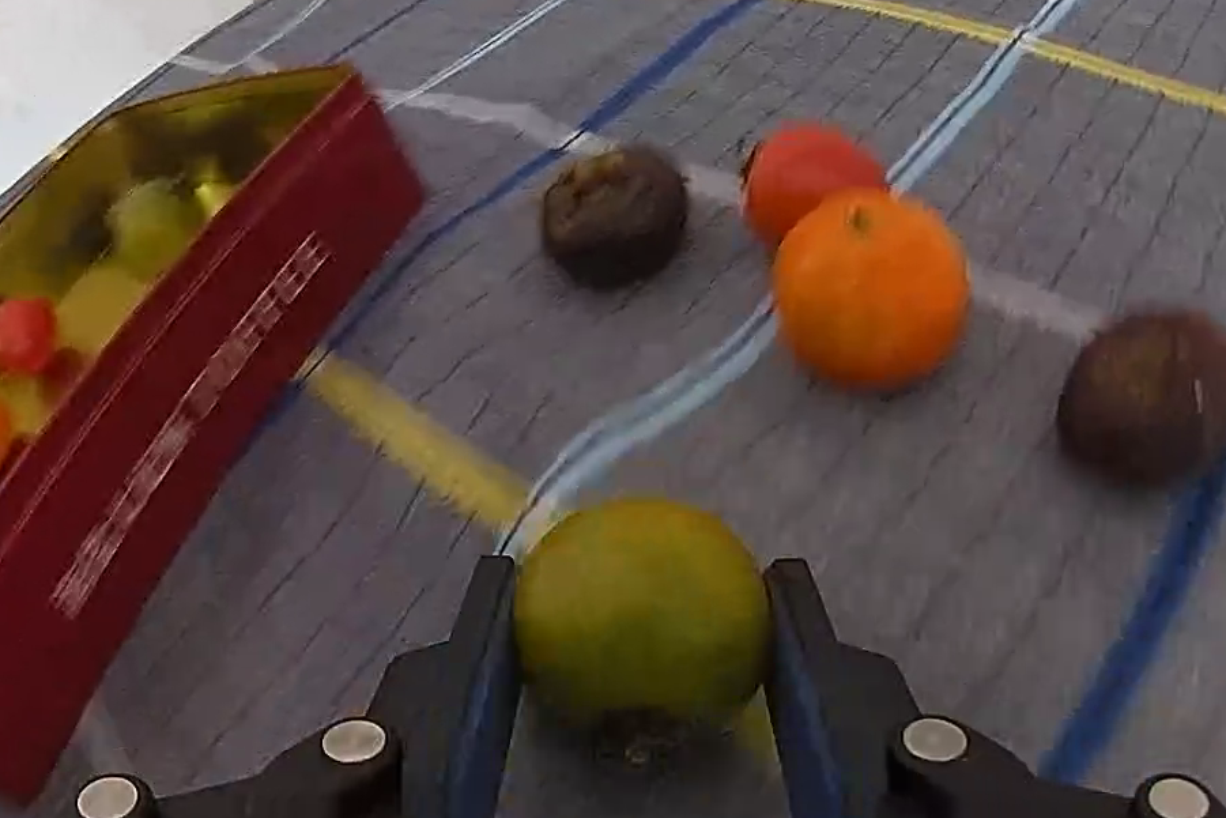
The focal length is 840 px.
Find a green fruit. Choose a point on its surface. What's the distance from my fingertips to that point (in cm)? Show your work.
Where the fingertips would meet: at (644, 600), depth ≈ 12.9 cm
Green fruit: at (641, 600), depth ≈ 10.3 cm
Ahead = object depth - fingertip depth = 10.3 - 12.9 = -2.6 cm
Right of the fingertips ≈ -0.1 cm
Down from the fingertips ≈ -0.7 cm
Straight-line distance = √(ahead² + right² + down²) = √((-2.6)² + (-0.1)² + (-0.7)²) = 2.7 cm
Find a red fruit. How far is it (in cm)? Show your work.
Pixel: (799, 165)
Opposite edges: (743, 206), (857, 143)
Span in pixels = √((857 - 743)² + (206 - 143)²) = 130 px
Physical span ≈ 3.1 cm
Distance from the camera = focal length × physical span / span in pixels = 840 × 3.1 / 130 = 20.0 cm
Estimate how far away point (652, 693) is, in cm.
10.0
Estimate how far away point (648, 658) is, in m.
0.10
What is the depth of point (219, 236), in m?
0.19
